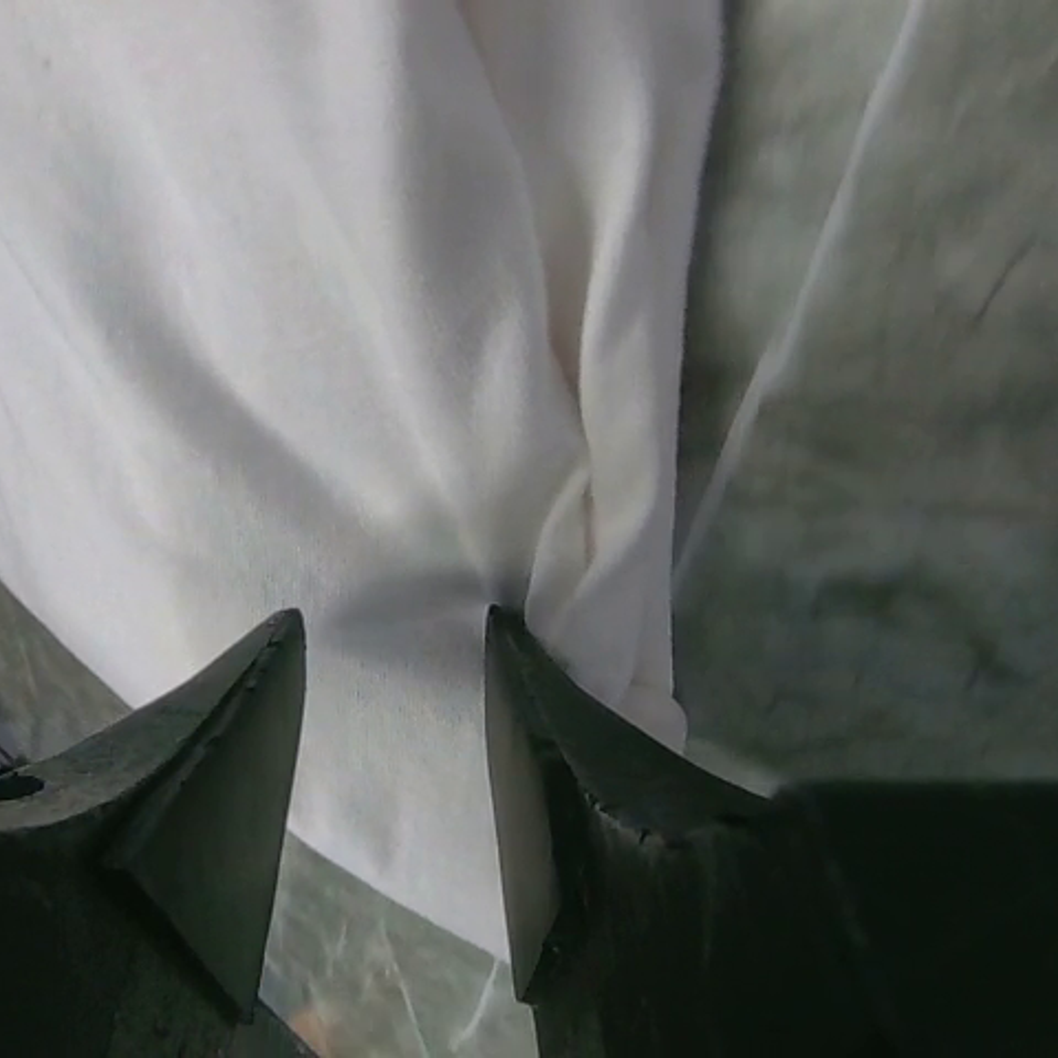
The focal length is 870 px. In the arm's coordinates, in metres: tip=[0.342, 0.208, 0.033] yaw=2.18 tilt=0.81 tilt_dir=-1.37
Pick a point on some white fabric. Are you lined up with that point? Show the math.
White fabric: pixel (270, 303)
Spot straight below the gripper: (430, 607)
Offset right in the image ≈ -0.038 m
Offset up in the image ≈ 0.046 m
Image right, in the arm's axes = (cos(yaw), sin(yaw)) = (cos(2.18), sin(2.18)) = (-0.572, 0.820)
Image up, in the arm's axes = (-sin(yaw), cos(yaw)) = (-0.820, -0.572)
Move = offset right × image right + offset up × image up = -0.038 × (-0.572, 0.820) + 0.046 × (-0.820, -0.572) = (-0.016, -0.057) m
Target = tip + move = (0.342, 0.208) + (-0.016, -0.057) = (0.326, 0.151) m
Distance to move = √((-0.016)² + (-0.057)²) = 0.059 m
Lined up (within 0.02 m)? 0.059 ≥ 0.02, so no
